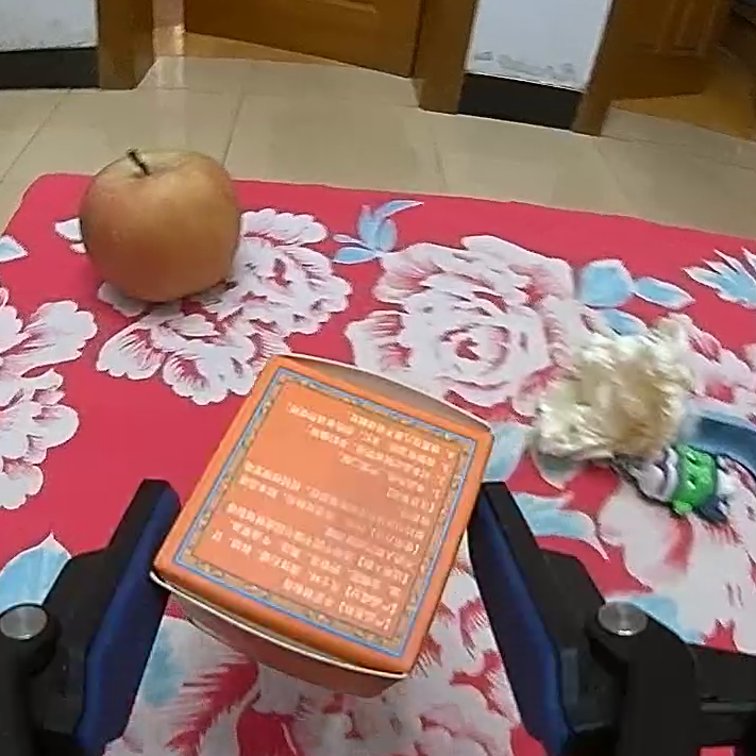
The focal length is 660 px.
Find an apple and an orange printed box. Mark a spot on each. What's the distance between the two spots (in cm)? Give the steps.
Apple: at (160, 224), depth: about 25.0 cm
Orange printed box: at (339, 507), depth: about 10.2 cm
Gap across the image: about 9.8 cm
Depth gap = 25.0 - 10.2 = 14.8 cm
Distance = sqrt(gap across the image^2 + depth gap^2) = sqrt(9.8^2 + 14.8^2) = 17.8 cm
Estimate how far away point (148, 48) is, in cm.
173.4
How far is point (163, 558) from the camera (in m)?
0.095
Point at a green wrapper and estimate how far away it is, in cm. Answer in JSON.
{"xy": [689, 474], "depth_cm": 22.0}
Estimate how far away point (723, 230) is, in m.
1.463
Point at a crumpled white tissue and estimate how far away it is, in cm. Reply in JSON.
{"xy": [616, 395], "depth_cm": 21.7}
